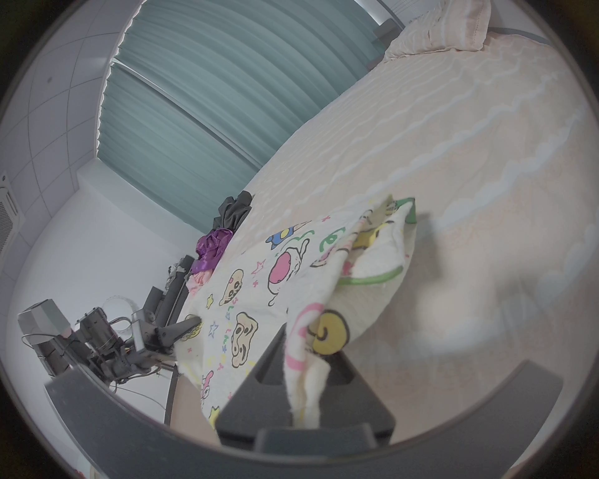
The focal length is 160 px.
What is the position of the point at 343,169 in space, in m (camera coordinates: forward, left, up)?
(0.238, -0.070, 0.112)

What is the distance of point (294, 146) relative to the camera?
713mm

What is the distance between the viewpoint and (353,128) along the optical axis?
0.305m

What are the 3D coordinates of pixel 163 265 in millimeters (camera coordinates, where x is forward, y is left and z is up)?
(1973, 2040, -386)

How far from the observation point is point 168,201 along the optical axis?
1.983 m

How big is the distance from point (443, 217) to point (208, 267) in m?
0.572

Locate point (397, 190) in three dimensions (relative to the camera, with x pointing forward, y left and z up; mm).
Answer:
(138, -95, 48)

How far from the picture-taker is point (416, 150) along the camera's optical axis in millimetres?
141

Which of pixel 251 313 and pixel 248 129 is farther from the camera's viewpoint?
pixel 248 129

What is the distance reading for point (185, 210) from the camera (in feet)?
6.900

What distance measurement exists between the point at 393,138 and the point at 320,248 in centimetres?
20.3

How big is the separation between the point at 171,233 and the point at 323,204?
2691 millimetres

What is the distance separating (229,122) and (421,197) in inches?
69.18

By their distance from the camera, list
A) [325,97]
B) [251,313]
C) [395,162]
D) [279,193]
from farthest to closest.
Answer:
[325,97] → [279,193] → [395,162] → [251,313]

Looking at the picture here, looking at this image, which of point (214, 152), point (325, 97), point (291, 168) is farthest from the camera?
point (214, 152)

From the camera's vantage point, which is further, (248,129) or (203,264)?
(248,129)

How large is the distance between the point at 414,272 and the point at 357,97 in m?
0.680

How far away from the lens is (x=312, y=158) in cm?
39.1

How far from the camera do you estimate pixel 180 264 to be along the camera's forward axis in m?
2.035

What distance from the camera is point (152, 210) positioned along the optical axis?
190.8cm

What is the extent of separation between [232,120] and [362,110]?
1444 mm

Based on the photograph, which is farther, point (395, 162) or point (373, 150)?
point (373, 150)

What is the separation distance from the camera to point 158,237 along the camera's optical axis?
75.22 inches
